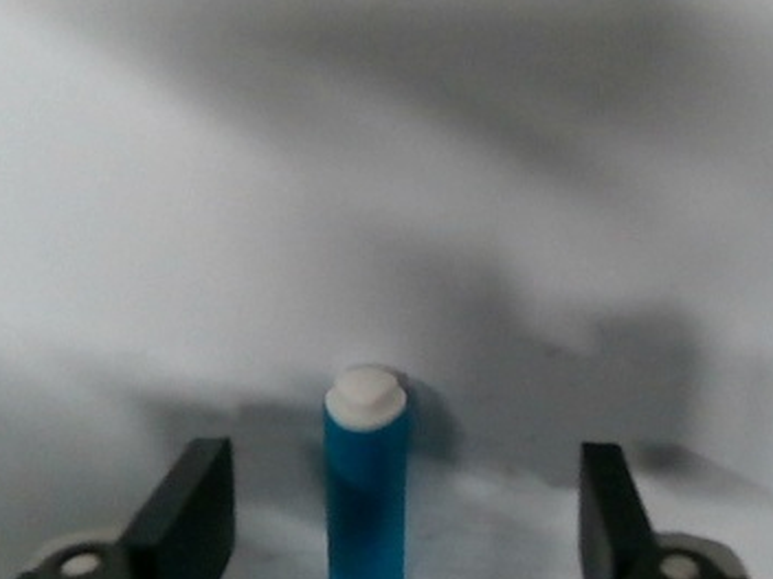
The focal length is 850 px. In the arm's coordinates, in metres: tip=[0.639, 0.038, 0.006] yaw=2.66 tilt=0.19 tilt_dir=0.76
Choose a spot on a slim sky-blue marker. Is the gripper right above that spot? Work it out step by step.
Slim sky-blue marker: pixel (365, 525)
Going straight down, the gripper lands at: (412, 482)
Gap right in the picture ≈ -0.009 m
Gap up in the picture ≈ -0.006 m
Picture right, in the arm's axes = (cos(yaw), sin(yaw)) = (cos(2.66), sin(2.66)) = (-0.886, 0.463)
Picture up, in the arm's axes = (-sin(yaw), cos(yaw)) = (-0.463, -0.886)
Move = gap right × picture right + gap up × picture up = -0.009 × (-0.886, 0.463) + (-0.006) × (-0.463, -0.886) = (0.011, 0.001) m
Goal = tip + move = (0.639, 0.038) + (0.011, 0.001) = (0.650, 0.039) m
Distance to move = √(0.011² + 0.001²) = 0.011 m
Lined up (within 0.02 m)? 0.011 < 0.02, so yes
